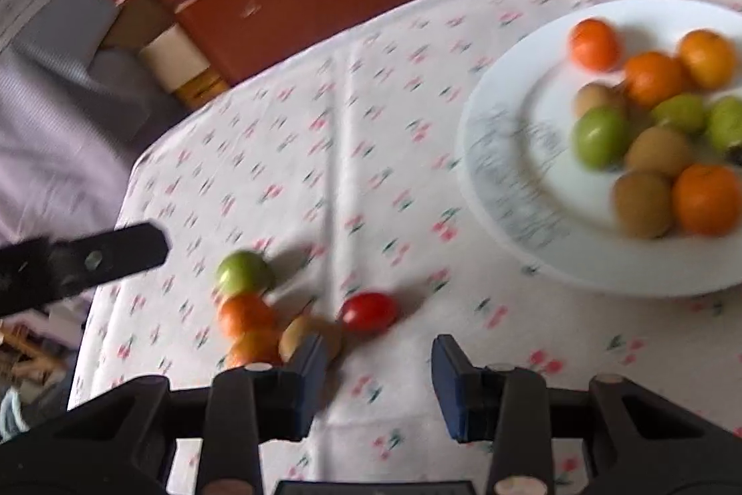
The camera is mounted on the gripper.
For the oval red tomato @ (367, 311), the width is 2 cm.
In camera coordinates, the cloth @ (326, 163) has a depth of 33 cm.
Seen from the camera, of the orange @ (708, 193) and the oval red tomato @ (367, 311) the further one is the oval red tomato.
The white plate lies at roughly 23 cm from the camera.
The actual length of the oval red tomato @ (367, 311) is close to 3 cm.
